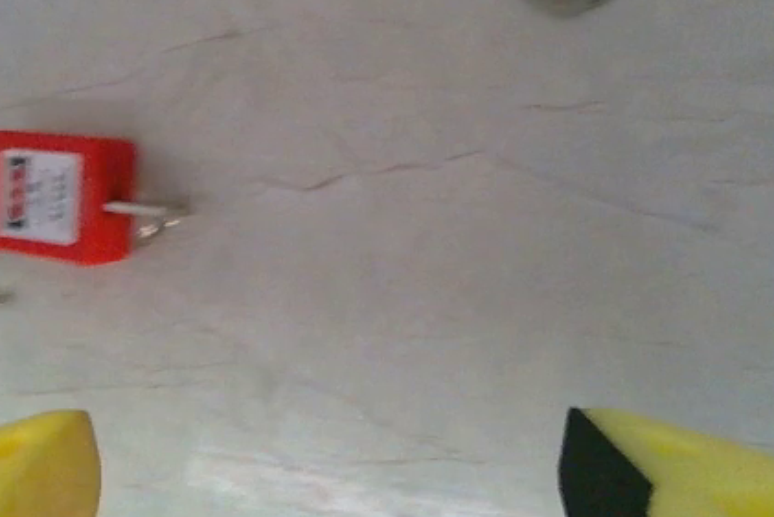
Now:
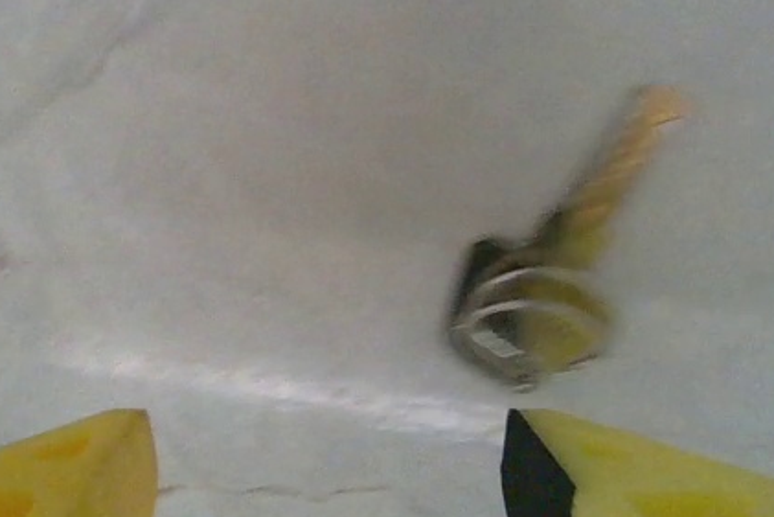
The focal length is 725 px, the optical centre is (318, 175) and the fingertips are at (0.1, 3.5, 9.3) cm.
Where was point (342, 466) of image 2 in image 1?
[452, 138]
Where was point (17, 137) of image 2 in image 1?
out of view
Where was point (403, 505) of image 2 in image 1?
[493, 162]
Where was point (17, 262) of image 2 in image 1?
[242, 34]
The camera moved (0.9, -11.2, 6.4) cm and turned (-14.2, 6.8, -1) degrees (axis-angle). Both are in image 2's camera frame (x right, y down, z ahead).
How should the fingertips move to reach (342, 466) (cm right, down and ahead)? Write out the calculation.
Match in image 1: (452, 138)
Lens distortion: small
Corrected for the turn = (452, 138) rotated by (14.2, -6.8, 1) degrees = (370, -45)
Shift in y = -45 - 466 = -511 px
Pixels from centre = -45 - 175 = -220 px
Depth = (focal length · move down - pixels from centre · move ahead) / shift = (725 · (-11.2) - (-220) · 6.4) / (-511) = (-8120 - (-1408)) / (-511) = -6712 / (-511) = 13.1 cm
Right of the camera = (x - centre x) · depth / focal length = (342 - 318) · 13.1 / 725 = 0.4 cm
Down from the camera = (y - centre y) · depth / focal length = (466 - 175) · 13.1 / 725 = 5.3 cm
From the fingertips = (right, down, depth) - fingertips = (0.4, 5.3, 13.1) - (0.1, 3.5, 9.3) = (0.3, 1.8, 3.8) cm
Between the fingers? no
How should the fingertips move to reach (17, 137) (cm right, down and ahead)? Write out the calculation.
Match in image 1: out of view, so can't triangulate
Estimated depth ≈ 12.8 cm
Right of the camera = (x - centre x) · depth / focal length = (17 - 318) · 12.8 / 725 = -5.3 cm
Down from the camera = (y - centre y) · depth / focal length = (137 - 175) · 12.8 / 725 = -0.7 cm
From the fingertips = (right, down, depth) - fingertips = (-5.3, -0.7, 12.8) - (0.1, 3.5, 9.3) = (-5.4, -4.2, 3.5) cm
Between the fingers? no
